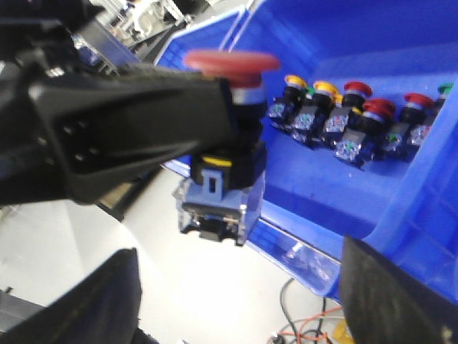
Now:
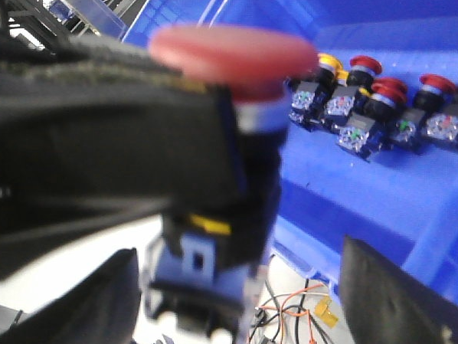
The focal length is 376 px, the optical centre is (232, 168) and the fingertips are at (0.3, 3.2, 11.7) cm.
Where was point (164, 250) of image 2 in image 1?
[191, 183]
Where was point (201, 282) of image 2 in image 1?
[214, 199]
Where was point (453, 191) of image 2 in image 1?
[410, 170]
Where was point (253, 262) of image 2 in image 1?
[246, 188]
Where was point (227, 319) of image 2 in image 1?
[231, 224]
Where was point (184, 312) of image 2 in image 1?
[203, 230]
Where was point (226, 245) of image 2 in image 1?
[229, 173]
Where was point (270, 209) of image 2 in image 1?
[257, 159]
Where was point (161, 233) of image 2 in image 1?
[189, 176]
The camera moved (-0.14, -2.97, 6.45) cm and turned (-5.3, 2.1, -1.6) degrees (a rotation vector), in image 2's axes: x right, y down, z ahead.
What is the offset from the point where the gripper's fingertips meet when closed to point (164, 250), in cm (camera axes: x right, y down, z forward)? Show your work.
Same point in image 1: (191, 183)
Lens distortion: small
Without the rotation = (191, 183) rotated by (5.3, -2.1, 1.6) degrees = (177, 147)
Parallax in y = 147 − 250 = -103 px
Pixels from centre = 147 − 168 = -21 px
Depth = (focal length × move down − pixels from centre × move ahead) / parallax = (376 × (-2.97) − (-21) × 6.45) / (-103) = (-1116.72 − (-135.45)) / (-103) = -981.27 / (-103) = 9.5 cm
Right of the camera = (x − centre x) × depth / focal length = (164 − 232) × 9.5 / 376 = -1.7 cm
Down from the camera = (y − centre y) × depth / focal length = (250 − 168) × 9.5 / 376 = 2.1 cm
From the fingertips = (right, down, depth) − fingertips = (-1.7, 2.1, 9.5) − (0.3, 3.2, 11.7) = (-2.0, -1.1, -2.2) cm
Would the fingertips close on that exact spot? no
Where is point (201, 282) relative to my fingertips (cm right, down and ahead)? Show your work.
Same point in image 1: (214, 199)
Lens distortion: small
Without the rotation = (214, 199) rotated by (5.3, -2.1, 1.6) degrees = (200, 163)
Parallax in y = 163 − 282 = -119 px
Pixels from centre = 163 − 168 = -5 px
Depth = (focal length × move down − pixels from centre × move ahead) / parallax = (376 × (-2.97) − (-5) × 6.45) / (-119) = (-1116.72 − (-32.25)) / (-119) = -1084.47 / (-119) = 9.1 cm
Right of the camera = (x − centre x) × depth / focal length = (201 − 232) × 9.1 / 376 = -0.8 cm
Down from the camera = (y − centre y) × depth / focal length = (282 − 168) × 9.1 / 376 = 2.8 cm
From the fingertips = (right, down, depth) − fingertips = (-0.8, 2.8, 9.1) − (0.3, 3.2, 11.7) = (-1.1, -0.4, -2.6) cm
Would the fingertips close on that exact spot? maybe
